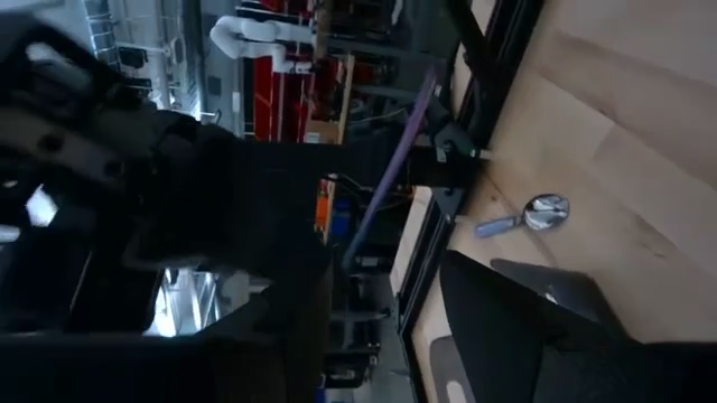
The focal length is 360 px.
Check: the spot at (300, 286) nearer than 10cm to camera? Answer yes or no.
yes
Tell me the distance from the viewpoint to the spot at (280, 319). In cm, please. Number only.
6.3
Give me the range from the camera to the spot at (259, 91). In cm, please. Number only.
399.0
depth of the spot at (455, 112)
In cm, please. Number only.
57.8
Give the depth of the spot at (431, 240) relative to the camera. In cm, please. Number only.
61.3
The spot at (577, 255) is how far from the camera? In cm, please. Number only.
32.0
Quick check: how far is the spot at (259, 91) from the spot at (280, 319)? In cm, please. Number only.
427.4
